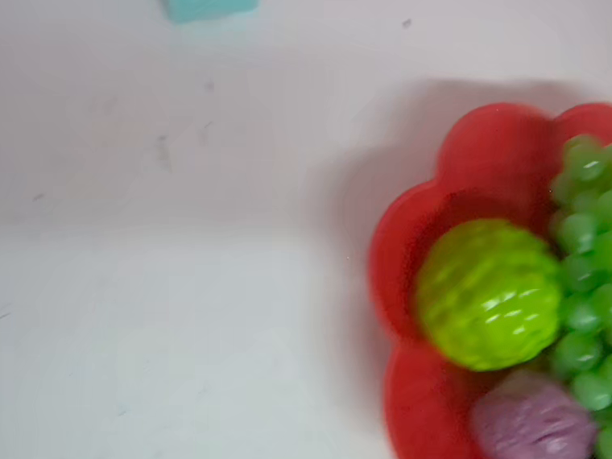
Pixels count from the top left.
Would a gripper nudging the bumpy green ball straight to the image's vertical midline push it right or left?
Left
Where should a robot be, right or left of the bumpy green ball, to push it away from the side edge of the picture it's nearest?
Right
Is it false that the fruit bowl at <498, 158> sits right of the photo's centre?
No
